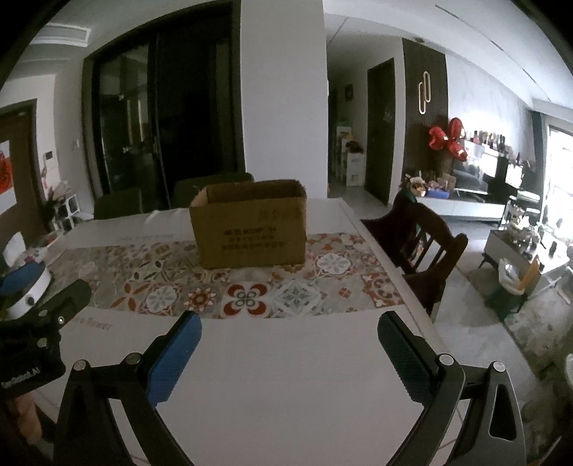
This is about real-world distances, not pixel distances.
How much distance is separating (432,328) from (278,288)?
0.952 ft

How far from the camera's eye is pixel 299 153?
1462 millimetres

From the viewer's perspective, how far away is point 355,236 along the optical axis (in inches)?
22.79

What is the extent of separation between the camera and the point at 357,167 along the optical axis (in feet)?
11.129

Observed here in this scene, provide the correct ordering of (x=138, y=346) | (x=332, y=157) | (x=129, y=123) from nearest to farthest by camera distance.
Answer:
(x=138, y=346), (x=129, y=123), (x=332, y=157)

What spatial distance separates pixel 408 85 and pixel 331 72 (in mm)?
2188

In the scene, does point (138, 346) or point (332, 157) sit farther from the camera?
point (332, 157)

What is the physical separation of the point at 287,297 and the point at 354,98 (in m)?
4.181

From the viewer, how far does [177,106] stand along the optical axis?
131.6cm

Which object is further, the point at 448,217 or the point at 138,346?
the point at 448,217

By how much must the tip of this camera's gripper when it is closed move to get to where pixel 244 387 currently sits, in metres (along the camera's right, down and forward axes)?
(-0.060, 0.146, 0.112)

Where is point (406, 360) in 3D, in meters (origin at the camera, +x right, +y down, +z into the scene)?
(0.049, 0.048, 0.075)

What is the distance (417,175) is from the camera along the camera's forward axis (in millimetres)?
2205

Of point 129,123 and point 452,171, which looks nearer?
point 129,123

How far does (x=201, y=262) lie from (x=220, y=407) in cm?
31.2

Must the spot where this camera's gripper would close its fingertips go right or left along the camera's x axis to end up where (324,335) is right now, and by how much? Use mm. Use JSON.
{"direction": "right", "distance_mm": 51}

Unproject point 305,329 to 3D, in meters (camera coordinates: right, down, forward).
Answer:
(0.024, 0.128, 0.327)

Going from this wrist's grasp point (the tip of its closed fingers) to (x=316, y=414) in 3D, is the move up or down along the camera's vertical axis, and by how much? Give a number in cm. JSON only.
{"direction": "down", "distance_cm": 16.3}

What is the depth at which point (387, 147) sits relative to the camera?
8.453ft

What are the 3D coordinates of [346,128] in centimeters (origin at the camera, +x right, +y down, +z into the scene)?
(104.0, -219.5, 359.1)

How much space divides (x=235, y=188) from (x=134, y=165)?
165.4 cm

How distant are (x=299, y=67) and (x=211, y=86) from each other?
67.9cm

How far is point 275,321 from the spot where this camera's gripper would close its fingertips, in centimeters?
23.0

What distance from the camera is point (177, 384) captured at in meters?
0.232

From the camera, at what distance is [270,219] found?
1.358ft

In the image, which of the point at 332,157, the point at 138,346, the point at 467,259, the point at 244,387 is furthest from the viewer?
the point at 332,157

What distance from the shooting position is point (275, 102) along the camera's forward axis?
1.260 meters
